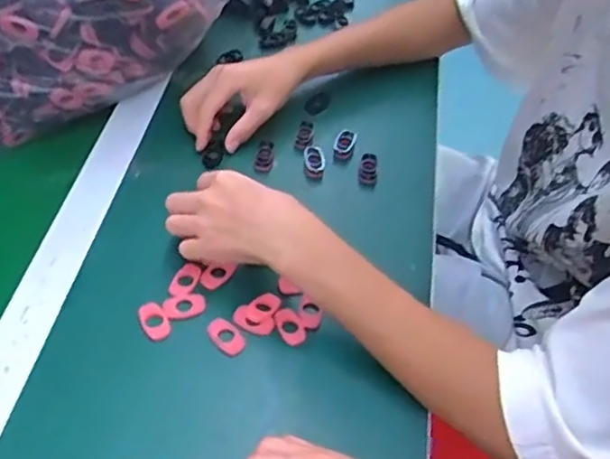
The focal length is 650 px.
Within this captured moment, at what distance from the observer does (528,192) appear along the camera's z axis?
2.281 feet

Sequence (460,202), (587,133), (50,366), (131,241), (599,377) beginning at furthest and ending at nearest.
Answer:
(460,202) → (587,133) → (131,241) → (50,366) → (599,377)

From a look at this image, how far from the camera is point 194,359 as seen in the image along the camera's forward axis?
50.2 cm

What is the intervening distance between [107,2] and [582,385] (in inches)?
19.06

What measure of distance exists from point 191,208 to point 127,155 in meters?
0.144

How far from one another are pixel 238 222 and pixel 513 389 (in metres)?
0.230

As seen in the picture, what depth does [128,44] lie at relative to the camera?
602 millimetres

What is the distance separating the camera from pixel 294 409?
0.488m

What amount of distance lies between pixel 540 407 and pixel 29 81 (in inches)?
20.11

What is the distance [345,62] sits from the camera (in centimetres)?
73.0

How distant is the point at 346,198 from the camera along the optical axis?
626mm

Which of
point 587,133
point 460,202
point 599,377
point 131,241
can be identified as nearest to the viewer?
point 599,377

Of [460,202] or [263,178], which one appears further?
[460,202]

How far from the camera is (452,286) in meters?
0.656

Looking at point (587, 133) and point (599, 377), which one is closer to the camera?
point (599, 377)

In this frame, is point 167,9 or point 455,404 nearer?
point 455,404

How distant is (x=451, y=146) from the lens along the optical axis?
37.24 inches

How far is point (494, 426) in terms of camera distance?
45.5 centimetres

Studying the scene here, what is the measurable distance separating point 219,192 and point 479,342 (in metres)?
0.225

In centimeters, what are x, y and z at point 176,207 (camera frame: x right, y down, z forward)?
(-10.5, -1.8, 52.8)

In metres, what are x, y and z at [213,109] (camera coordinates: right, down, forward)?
(-0.088, -0.115, 0.624)

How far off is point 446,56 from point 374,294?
0.429m

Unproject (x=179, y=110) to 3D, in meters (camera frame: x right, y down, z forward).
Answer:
(-0.122, -0.115, 0.627)
